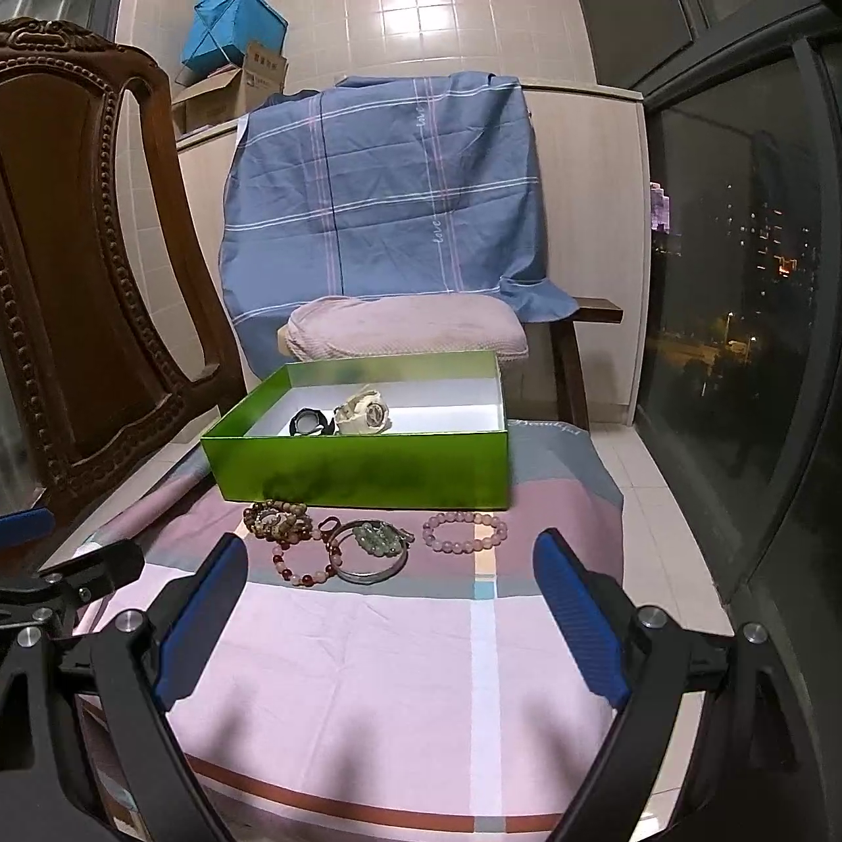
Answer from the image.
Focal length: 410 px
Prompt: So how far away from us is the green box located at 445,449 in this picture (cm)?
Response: ~30.1cm

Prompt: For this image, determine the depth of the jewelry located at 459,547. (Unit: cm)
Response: ~28.7cm

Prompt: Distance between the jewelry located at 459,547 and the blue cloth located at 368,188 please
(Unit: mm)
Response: ~1049mm

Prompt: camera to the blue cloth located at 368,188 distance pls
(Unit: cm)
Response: ~99.9cm

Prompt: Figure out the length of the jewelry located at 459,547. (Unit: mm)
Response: ~65mm

